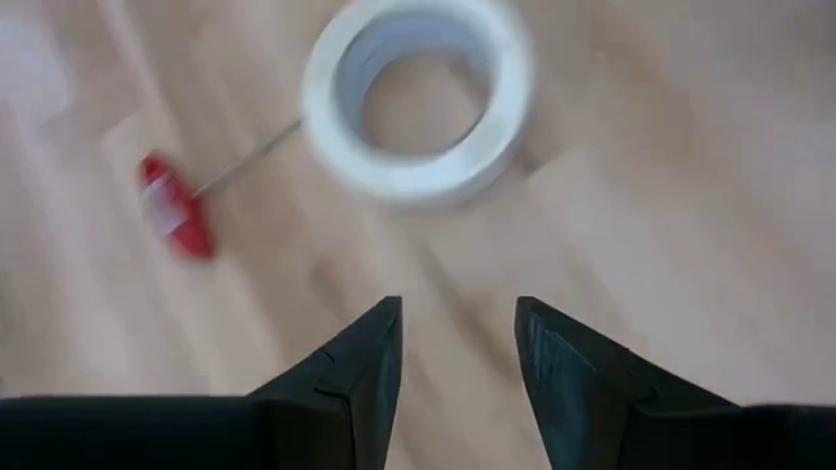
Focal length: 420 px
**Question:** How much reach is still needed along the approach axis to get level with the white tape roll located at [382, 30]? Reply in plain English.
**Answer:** Looks like 14.8 centimetres.

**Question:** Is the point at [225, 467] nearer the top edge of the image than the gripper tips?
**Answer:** No.

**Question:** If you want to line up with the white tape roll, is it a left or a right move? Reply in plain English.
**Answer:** My answer: left.

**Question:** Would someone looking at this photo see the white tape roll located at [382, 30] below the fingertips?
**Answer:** No.

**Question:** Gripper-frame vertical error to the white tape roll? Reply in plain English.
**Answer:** A correction of 8.0 centimetres up.

